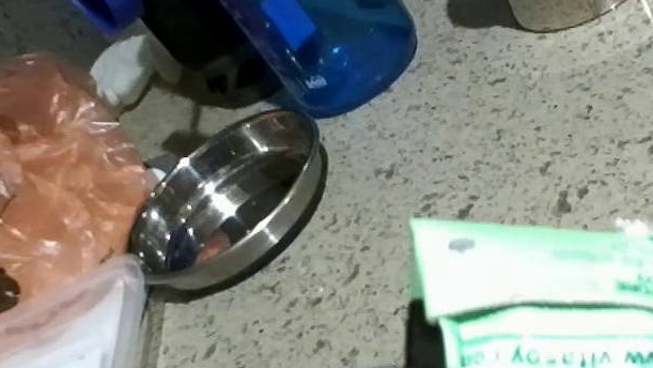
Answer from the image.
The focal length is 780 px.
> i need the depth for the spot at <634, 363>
5.4 inches
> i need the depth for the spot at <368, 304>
13.1 inches
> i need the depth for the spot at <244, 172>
19.0 inches
